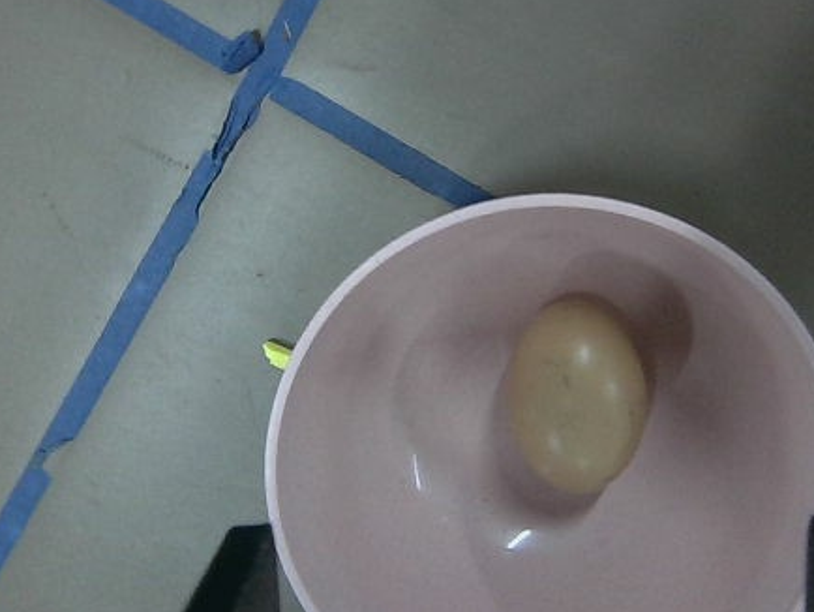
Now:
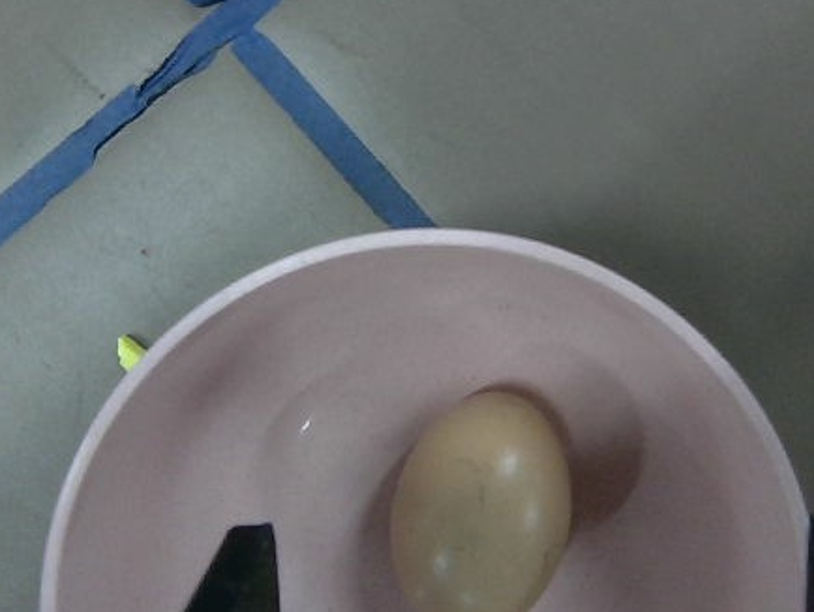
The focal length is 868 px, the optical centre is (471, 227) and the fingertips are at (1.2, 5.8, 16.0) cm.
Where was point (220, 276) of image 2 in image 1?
[322, 276]
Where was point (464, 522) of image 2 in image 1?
[561, 408]
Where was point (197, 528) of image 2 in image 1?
[367, 467]
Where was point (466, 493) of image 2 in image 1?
[555, 387]
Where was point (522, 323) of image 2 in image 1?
[564, 244]
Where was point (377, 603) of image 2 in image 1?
[520, 483]
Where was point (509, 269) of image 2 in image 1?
[542, 213]
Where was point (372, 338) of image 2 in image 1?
[452, 289]
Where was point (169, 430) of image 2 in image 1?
[324, 404]
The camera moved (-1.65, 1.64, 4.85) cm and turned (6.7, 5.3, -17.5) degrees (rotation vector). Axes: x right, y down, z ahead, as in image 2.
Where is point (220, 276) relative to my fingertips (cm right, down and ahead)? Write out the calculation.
In image 1: (322, 276)
Lens distortion: small
Without the rotation = (322, 276) rotated by (-6.7, -5.3, 17.5) degrees = (213, 318)
Parallax in y = 318 - 276 = 42 px
Pixels from centre = 318 - 227 = 91 px
Depth = (focal length * move down - pixels from centre * move ahead) / parallax = (868 * 1.64 - 91 * 4.85) / 42 = (1423.52 - 441.35) / 42 = 982.17 / 42 = 23.4 cm
Right of the camera = (x - centre x) * depth / focal length = (220 - 471) * 23.4 / 868 = -6.8 cm
Down from the camera = (y - centre y) * depth / focal length = (276 - 227) * 23.4 / 868 = 1.3 cm
From the fingertips = (right, down, depth) - fingertips = (-6.8, 1.3, 23.4) - (1.2, 5.8, 16.0) = (-8.0, -4.5, 7.4) cm
Between the fingers? no
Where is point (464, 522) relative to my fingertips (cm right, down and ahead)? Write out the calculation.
In image 1: (561, 408)
Lens distortion: small
Without the rotation = (561, 408) rotated by (-6.7, -5.3, 17.5) degrees = (407, 522)
Parallax in x = 407 - 464 = -57 px
Pixels from centre = 407 - 471 = -64 px
Depth = (focal length * move right - pixels from centre * move ahead) / parallax = (868 * (-1.65) - (-64) * 4.85) / (-57) = (-1432.2 - (-310.4)) / (-57) = -1121.8 / (-57) = 19.7 cm
Right of the camera = (x - centre x) * depth / focal length = (464 - 471) * 19.7 / 868 = -0.2 cm
Down from the camera = (y - centre y) * depth / focal length = (522 - 227) * 19.7 / 868 = 6.7 cm
From the fingertips = (right, down, depth) - fingertips = (-0.2, 6.7, 19.7) - (1.2, 5.8, 16.0) = (-1.4, 0.9, 3.7) cm
Between the fingers? no
